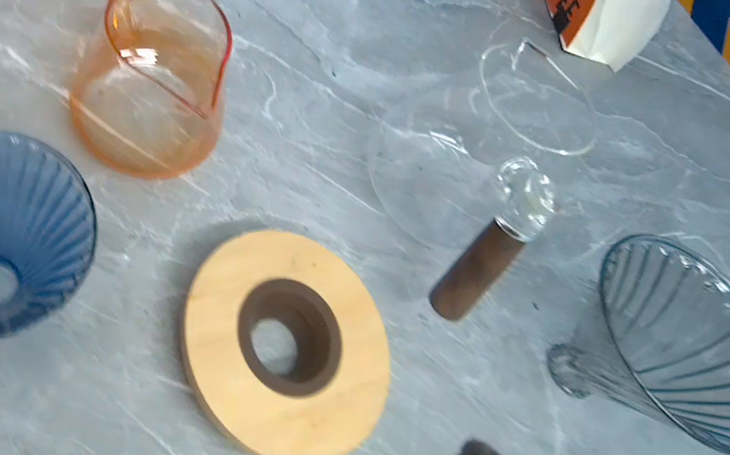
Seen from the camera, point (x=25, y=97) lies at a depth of 33 centimeters.
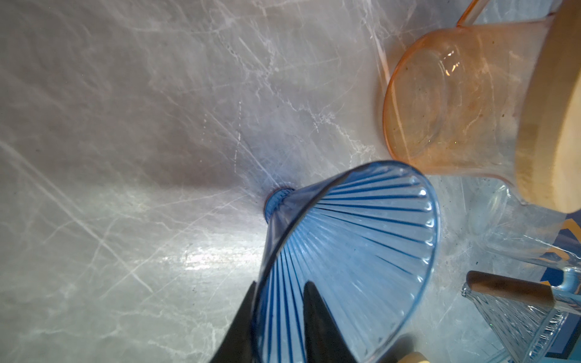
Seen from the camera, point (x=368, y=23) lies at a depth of 14 centimeters.
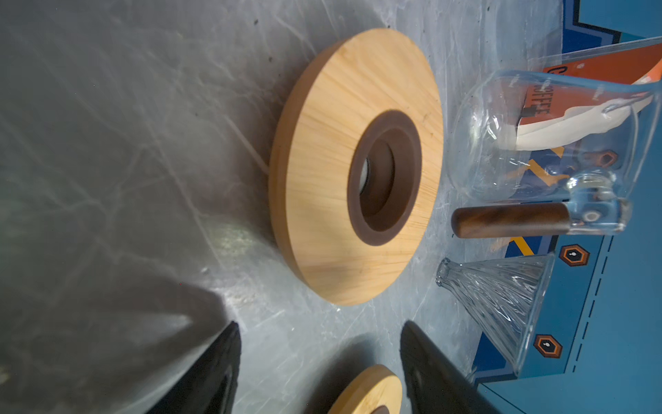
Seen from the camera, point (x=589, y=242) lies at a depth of 50 centimeters.
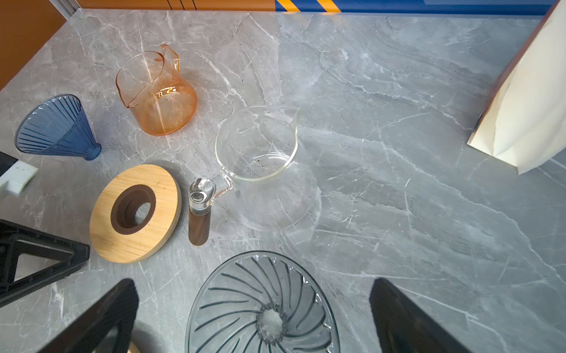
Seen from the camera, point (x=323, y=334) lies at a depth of 18 centimeters.
